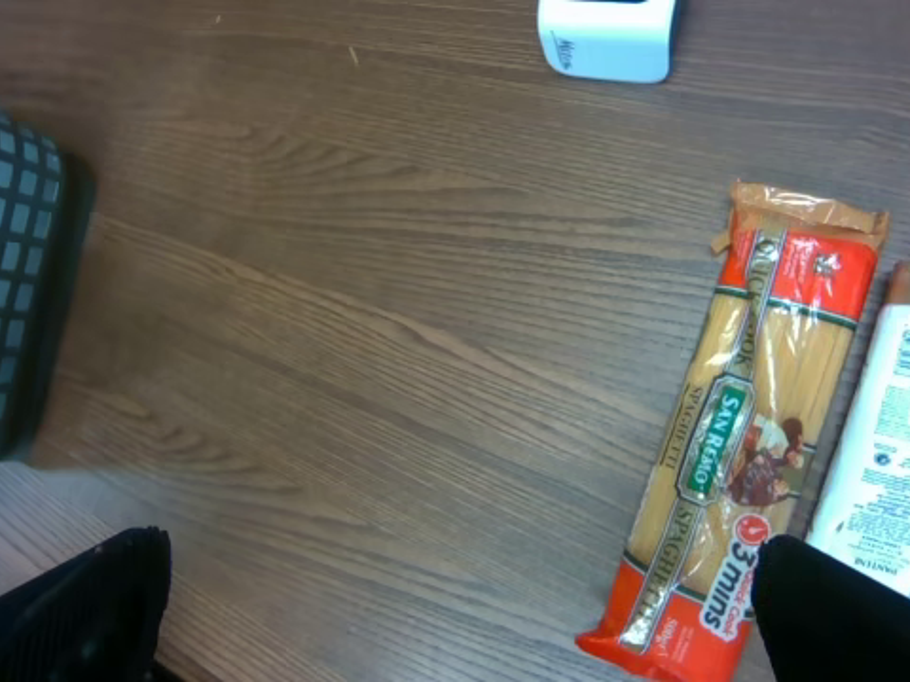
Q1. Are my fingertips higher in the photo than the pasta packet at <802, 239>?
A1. no

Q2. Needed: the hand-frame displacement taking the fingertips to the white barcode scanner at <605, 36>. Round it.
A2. right: 0.09 m, up: 0.08 m, forward: 0.38 m

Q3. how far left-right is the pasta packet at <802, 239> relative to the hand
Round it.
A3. right: 0.20 m

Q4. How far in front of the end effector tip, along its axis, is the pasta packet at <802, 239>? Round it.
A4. about 0.28 m

